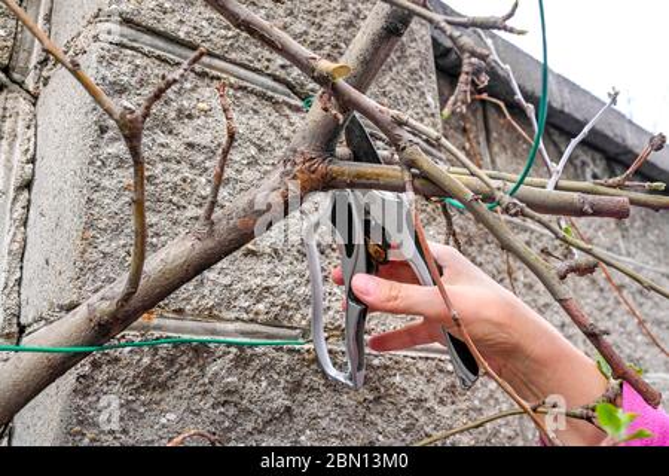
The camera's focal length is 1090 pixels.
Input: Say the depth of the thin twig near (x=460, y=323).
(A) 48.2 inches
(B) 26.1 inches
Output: B
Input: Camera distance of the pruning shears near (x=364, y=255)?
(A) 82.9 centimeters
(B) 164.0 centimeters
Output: A
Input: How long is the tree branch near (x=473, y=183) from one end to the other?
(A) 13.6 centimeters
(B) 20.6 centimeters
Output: B
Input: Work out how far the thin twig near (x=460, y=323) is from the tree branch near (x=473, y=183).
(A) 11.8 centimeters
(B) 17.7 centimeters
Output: A
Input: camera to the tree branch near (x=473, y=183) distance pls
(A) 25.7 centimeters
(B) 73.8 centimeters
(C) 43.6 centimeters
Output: B
